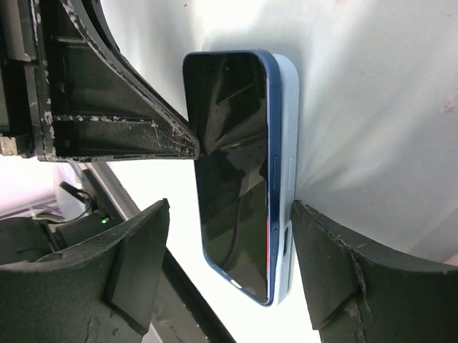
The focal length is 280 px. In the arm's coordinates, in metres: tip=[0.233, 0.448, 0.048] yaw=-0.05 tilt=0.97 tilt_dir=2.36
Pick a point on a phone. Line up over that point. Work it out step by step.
Phone: pixel (242, 93)
Where the gripper would land: (244, 199)
Offset right in the image: about 0.004 m
Offset up in the image: about 0.057 m
Image right, in the arm's axes = (cos(yaw), sin(yaw)) = (cos(-0.05), sin(-0.05)) = (0.999, -0.050)
Image up, in the arm's axes = (-sin(yaw), cos(yaw)) = (0.050, 0.999)
Move = offset right * image right + offset up * image up = 0.004 * (0.999, -0.050) + 0.057 * (0.050, 0.999) = (0.007, 0.057) m
Goal = tip + move = (0.233, 0.448) + (0.007, 0.057) = (0.240, 0.505) m
Distance to move = sqrt(0.007^2 + 0.057^2) = 0.057 m
Lined up before moving (within 0.02 m)? 0.057 >= 0.02, so no
